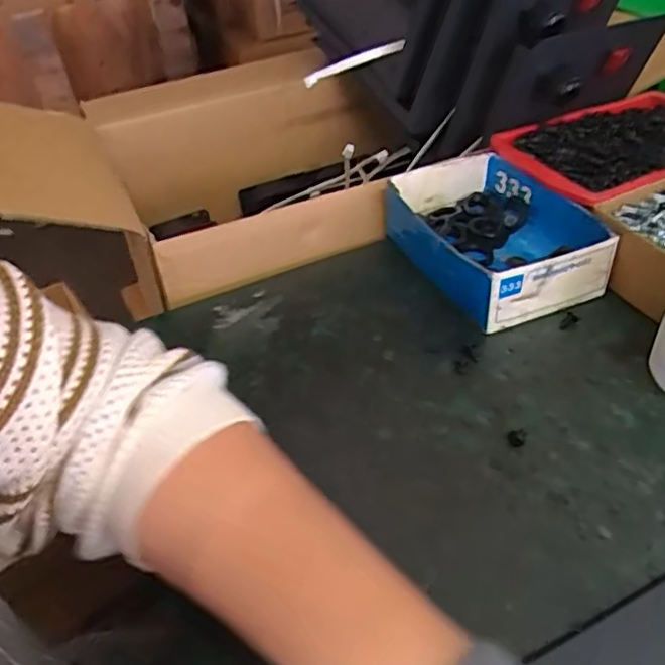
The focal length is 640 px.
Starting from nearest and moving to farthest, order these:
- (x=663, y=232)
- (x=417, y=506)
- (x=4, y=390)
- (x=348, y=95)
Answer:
(x=4, y=390) → (x=417, y=506) → (x=663, y=232) → (x=348, y=95)

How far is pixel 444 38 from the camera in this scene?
657 mm

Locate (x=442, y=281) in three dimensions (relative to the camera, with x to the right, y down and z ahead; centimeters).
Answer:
(8.2, -3.8, 48.0)

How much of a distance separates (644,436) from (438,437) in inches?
4.73

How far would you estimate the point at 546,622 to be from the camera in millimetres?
308

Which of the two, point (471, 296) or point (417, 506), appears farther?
point (471, 296)

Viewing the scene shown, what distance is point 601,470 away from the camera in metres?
0.363

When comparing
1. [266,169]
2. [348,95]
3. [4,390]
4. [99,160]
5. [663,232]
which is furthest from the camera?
[266,169]

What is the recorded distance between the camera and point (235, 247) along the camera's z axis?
0.524m

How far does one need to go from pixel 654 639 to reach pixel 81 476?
0.257 metres

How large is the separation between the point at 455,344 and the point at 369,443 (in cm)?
10.4

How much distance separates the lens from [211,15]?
2.449 meters

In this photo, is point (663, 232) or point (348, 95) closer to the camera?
point (663, 232)

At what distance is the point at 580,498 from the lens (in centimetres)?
34.8

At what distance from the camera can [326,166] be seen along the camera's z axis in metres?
0.781

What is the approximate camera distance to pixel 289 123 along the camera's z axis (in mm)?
789

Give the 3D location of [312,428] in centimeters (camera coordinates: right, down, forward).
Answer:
(-1.2, 5.9, 39.8)

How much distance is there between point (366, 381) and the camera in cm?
43.1

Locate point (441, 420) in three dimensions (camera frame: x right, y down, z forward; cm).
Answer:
(6.7, 5.4, 39.5)

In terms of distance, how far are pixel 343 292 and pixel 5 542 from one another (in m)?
0.294

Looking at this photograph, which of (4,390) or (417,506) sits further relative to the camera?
(417,506)

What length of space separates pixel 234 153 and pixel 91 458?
0.629 m

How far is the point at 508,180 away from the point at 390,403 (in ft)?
0.799
